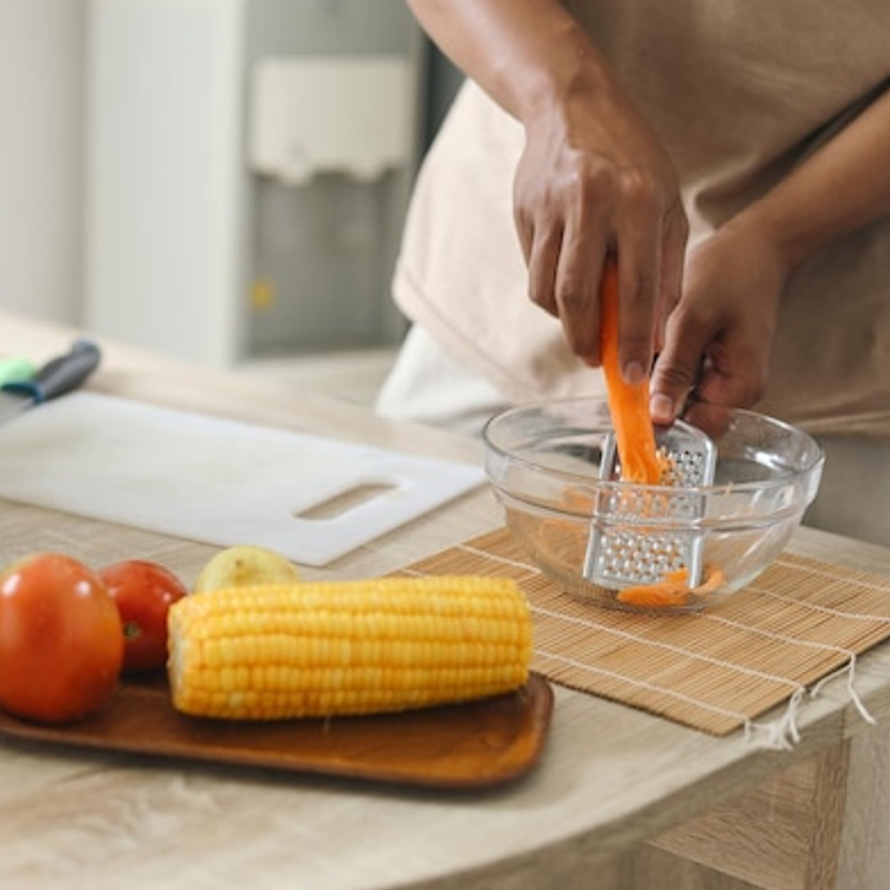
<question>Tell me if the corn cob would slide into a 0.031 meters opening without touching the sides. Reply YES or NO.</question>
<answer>NO</answer>
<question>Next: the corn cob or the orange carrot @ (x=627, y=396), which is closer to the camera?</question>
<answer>the corn cob</answer>
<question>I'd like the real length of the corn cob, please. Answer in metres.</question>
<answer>0.17 meters</answer>
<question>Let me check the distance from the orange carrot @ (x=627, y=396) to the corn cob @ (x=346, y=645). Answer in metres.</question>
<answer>0.30 meters</answer>
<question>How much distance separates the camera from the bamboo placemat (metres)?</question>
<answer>1.55 meters</answer>
